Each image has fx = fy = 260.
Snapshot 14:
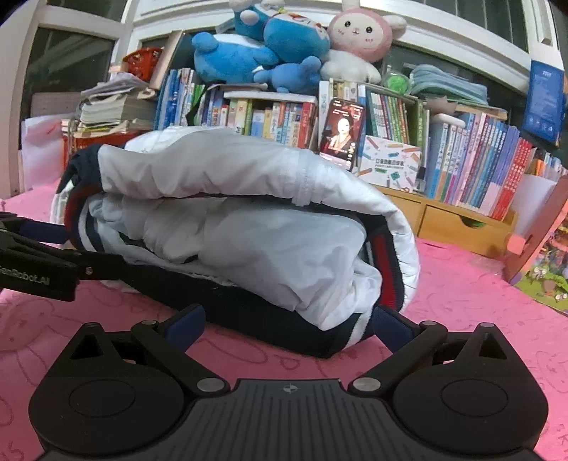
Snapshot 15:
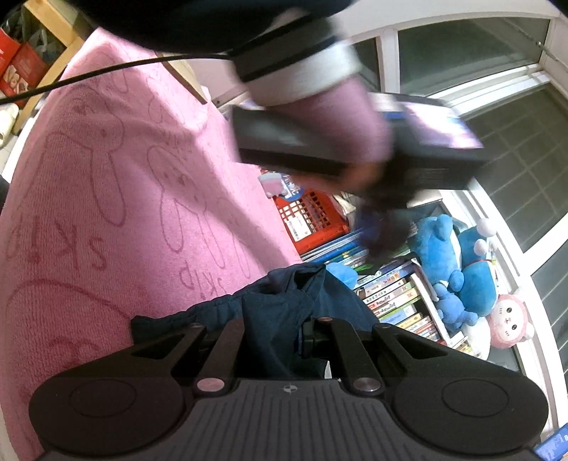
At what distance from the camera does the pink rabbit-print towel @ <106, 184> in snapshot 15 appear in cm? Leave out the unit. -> 10.5
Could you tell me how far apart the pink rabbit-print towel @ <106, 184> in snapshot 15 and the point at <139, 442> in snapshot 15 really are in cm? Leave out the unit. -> 11.6
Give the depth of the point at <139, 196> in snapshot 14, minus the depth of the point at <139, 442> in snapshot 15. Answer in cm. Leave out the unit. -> 14.7
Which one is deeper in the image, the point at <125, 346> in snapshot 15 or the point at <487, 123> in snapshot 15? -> point at <487, 123> in snapshot 15
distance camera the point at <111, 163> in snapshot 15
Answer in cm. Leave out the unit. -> 11.3
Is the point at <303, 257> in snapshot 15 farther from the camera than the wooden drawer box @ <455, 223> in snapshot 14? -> yes
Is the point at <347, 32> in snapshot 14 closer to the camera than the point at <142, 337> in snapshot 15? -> no
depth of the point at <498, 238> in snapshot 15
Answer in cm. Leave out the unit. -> 64.4
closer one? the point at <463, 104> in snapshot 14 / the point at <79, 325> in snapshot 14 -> point at <79, 325> in snapshot 14
